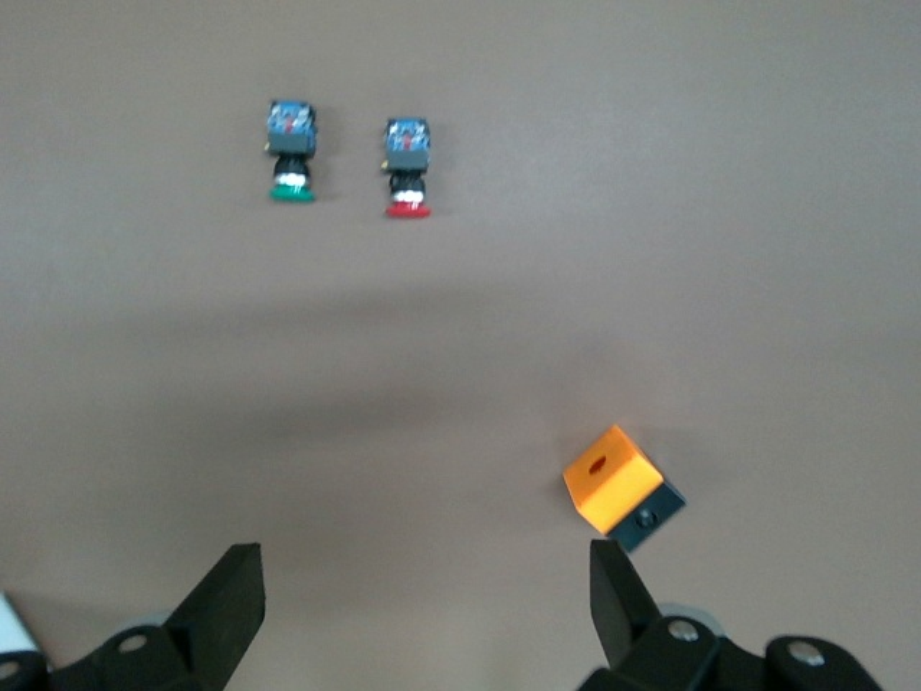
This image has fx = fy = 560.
[request] In the wrist view, how should the gripper be shifted to sit in line with the green-capped button at 291,151? Reply in plain English.
[reply] Getting the TCP in line with the green-capped button at 291,151 takes 130 millimetres to the left and 187 millimetres up.
[request] In the wrist view, how should the gripper be shifted to sit in line with the red button at 409,210? Reply in plain English.
[reply] Getting the TCP in line with the red button at 409,210 takes 32 millimetres to the left and 139 millimetres up.
[request] Do you know how far the fingertips are from the orange block? Reply in plain English.
[reply] The orange block lies roughly 348 millimetres from the fingertips.
[request] What's the remaining forward stroke to the green-capped button at 291,151? Reply in plain English.
[reply] Along the gripper's pointing direction, the green-capped button at 291,151 lies ahead of the fingertips by 323 millimetres.
[request] what's the forward distance to the red button at 409,210 from the fingertips along the approach axis
Reply in plain English.
[reply] The fingertips would draw even with the red button at 409,210 after a forward move of 328 millimetres.
